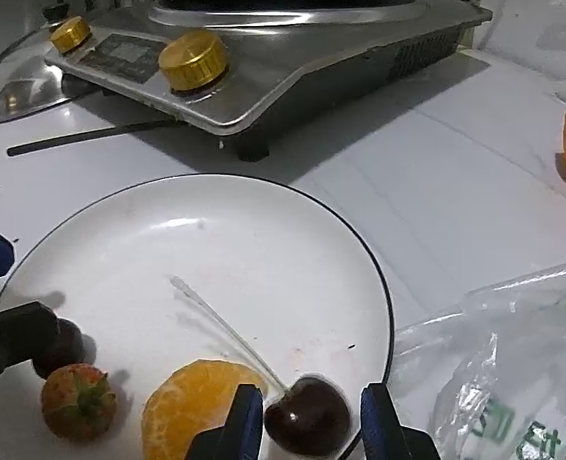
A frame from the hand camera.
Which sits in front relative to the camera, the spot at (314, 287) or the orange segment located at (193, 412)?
The orange segment located at (193, 412).
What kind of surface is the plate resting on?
A white countertop with faint grey veins
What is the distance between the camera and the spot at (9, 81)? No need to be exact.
463 mm.
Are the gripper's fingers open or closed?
Open, with the cherry between them
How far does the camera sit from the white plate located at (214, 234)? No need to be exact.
230 mm.
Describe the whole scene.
A white plate with a dark rim sits on a light countertop, holding a peeled orange piece, a strawberry, a dark cherry with a long stem and another dark round fruit. Behind it is a metal stove-like appliance with gold-coloured knobs, and a clear plastic bag with green printing lies to the right. Dark gripper fingers reach in from the bottom, on either side of the stemmed cherry.
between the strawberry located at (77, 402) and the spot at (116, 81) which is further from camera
The spot at (116, 81).
